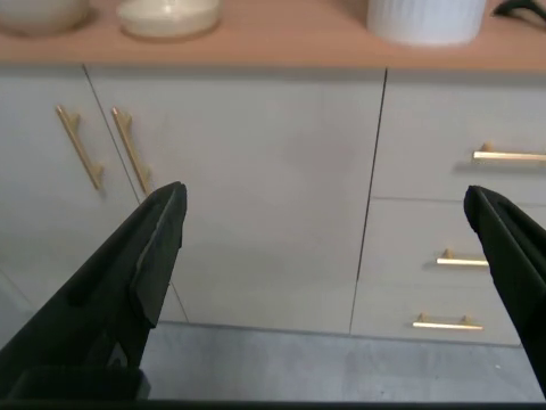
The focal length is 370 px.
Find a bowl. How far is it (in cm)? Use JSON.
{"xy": [155, 18], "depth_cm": 43.4}
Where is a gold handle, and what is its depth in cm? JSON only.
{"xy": [68, 119], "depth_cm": 51.0}
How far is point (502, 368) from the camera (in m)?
0.890
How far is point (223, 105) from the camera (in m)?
0.488
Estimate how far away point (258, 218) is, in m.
0.630
